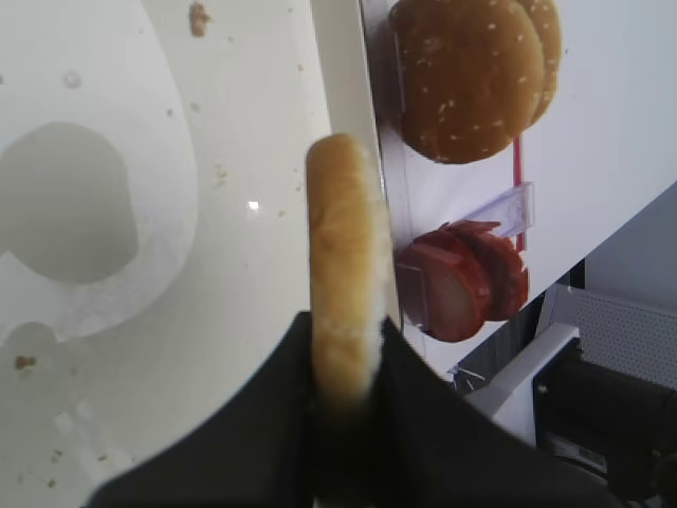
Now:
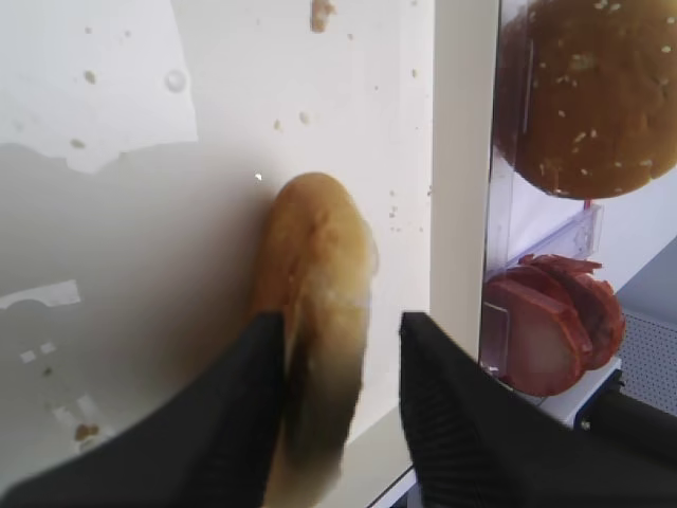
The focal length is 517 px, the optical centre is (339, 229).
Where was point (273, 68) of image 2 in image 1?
[161, 69]
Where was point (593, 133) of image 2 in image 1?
[451, 103]
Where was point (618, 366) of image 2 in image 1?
[576, 335]
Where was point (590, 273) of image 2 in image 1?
[491, 231]
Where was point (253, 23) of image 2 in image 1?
[137, 35]
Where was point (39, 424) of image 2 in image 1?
out of view
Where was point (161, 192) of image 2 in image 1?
[70, 169]
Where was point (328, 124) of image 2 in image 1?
[221, 113]
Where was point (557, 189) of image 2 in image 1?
[439, 156]
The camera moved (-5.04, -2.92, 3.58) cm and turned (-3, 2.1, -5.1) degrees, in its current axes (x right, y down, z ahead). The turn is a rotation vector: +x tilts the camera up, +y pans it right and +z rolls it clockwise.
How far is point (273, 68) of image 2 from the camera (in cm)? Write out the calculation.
Same point in image 1: (161, 69)
Lens distortion: small
Corrected for the turn = (161, 69) rotated by (3, -2.1, 5.1) degrees = (153, 20)
Disparity in x = 153 - 273 = -120 px
Pixels from centre = 153 - 339 = -186 px
Depth = (focal length * move right - pixels from centre * move ahead) / disparity = (517 * (-5.04) - (-186) * 3.58) / (-120) = (-2605.68 - (-665.88)) / (-120) = -1939.8 / (-120) = 16.2 cm
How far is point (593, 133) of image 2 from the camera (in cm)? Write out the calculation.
Same point in image 1: (451, 103)
Lens distortion: small
Corrected for the turn = (451, 103) rotated by (3, -2.1, 5.1) degrees = (445, 85)
Disparity in x = 445 - 593 = -148 px
Pixels from centre = 445 - 339 = 106 px
Depth = (focal length * move right - pixels from centre * move ahead) / disparity = (517 * (-5.04) - 106 * 3.58) / (-148) = (-2605.68 - 379.48) / (-148) = -2985.16 / (-148) = 20.2 cm
